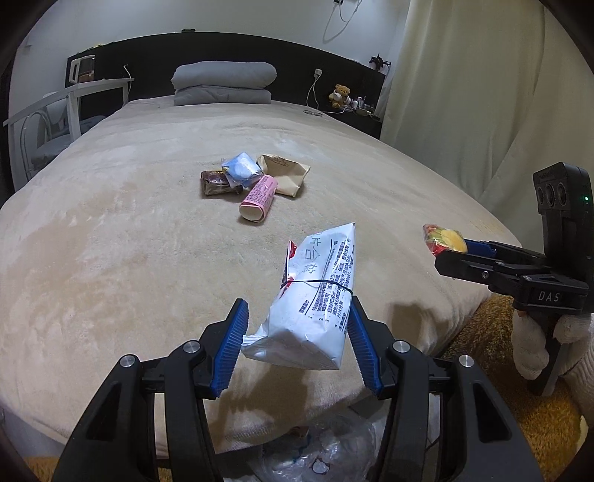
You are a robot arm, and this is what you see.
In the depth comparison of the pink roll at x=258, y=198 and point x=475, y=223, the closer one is the pink roll at x=258, y=198.
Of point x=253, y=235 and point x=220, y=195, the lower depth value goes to point x=253, y=235.
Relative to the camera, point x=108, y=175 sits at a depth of 270 millimeters.
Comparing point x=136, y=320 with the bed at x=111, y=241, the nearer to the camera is point x=136, y=320.
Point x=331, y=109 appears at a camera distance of 1845 millimeters.
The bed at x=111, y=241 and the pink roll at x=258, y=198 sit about 186 millimeters from each other.
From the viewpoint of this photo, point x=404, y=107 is 1571 millimeters away.
